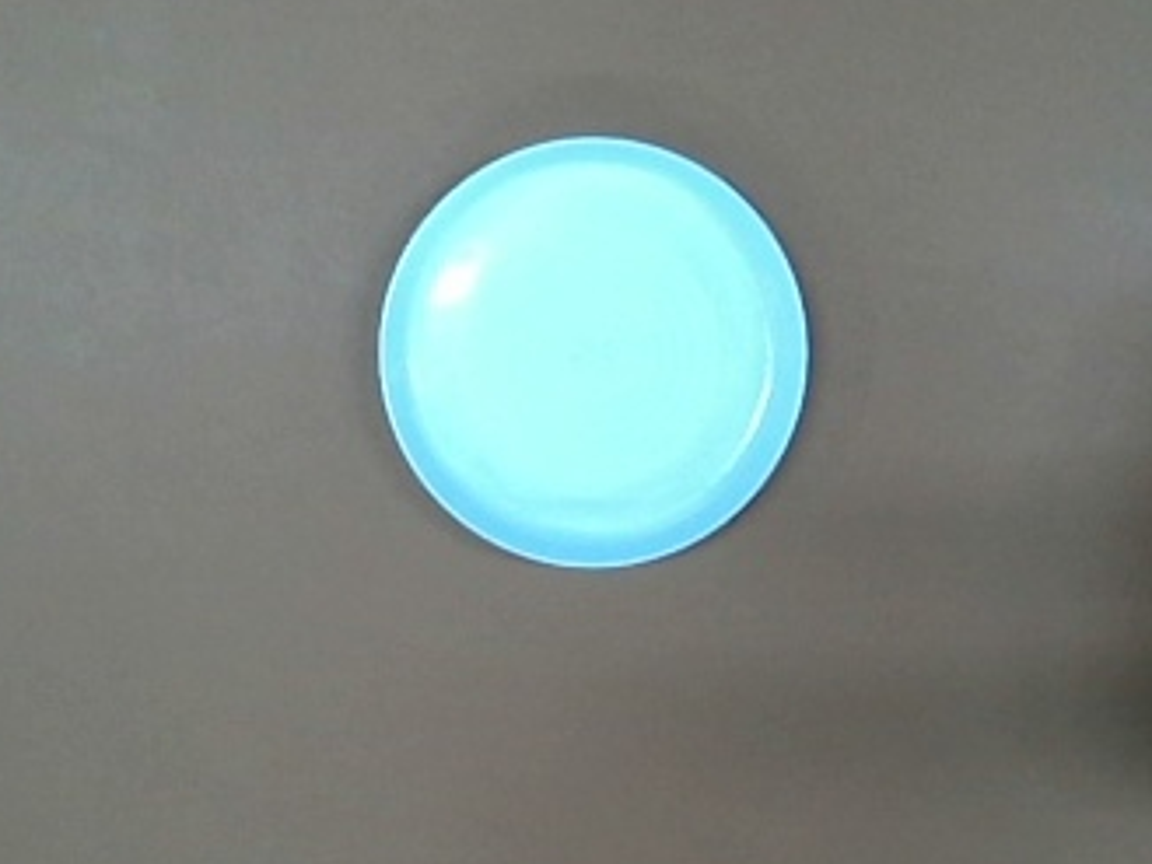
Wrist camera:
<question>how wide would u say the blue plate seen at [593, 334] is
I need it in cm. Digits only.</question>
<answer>18.5</answer>
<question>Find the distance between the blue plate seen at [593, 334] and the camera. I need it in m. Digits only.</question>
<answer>0.601</answer>
